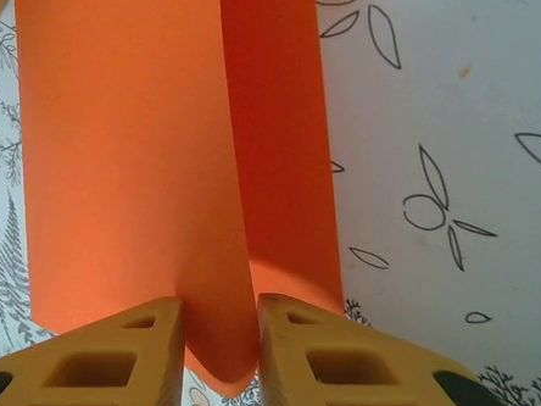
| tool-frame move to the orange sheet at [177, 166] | 0.010 m left, 0.021 m up and 0.024 m forward |
